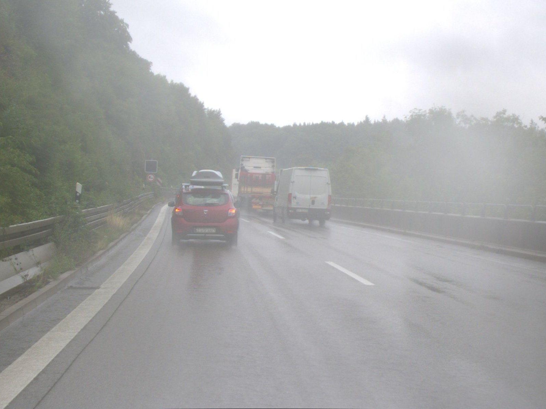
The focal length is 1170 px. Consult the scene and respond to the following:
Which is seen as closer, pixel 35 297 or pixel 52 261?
pixel 35 297

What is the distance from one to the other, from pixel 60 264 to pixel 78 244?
2889 mm

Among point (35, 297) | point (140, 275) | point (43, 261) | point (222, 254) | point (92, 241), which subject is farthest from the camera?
point (222, 254)

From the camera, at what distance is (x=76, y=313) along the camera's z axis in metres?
14.0

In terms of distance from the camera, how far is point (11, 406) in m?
8.02

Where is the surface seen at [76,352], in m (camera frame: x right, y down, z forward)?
(-1.80, 1.34, 10.65)

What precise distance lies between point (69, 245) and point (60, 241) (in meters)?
0.21

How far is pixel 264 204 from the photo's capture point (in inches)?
2721

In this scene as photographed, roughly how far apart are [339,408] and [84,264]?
11.7m

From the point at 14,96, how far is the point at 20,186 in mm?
11837

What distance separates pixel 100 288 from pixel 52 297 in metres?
2.35

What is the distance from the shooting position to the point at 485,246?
104 ft

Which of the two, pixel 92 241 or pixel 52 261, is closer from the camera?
pixel 52 261

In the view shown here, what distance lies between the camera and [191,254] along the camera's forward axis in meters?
28.9

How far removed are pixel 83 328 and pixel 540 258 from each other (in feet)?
55.6

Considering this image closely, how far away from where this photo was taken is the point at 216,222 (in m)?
29.0

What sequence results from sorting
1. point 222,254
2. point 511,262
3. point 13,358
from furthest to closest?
point 222,254 > point 511,262 > point 13,358

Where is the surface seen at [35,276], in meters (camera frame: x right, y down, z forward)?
(-3.28, 0.99, 16.08)

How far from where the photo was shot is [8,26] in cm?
4380

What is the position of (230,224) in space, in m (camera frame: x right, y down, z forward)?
(-1.07, 0.49, 29.10)

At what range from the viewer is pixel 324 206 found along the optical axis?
50.9 m

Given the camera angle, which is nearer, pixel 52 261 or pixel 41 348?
pixel 41 348

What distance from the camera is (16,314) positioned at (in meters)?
12.8
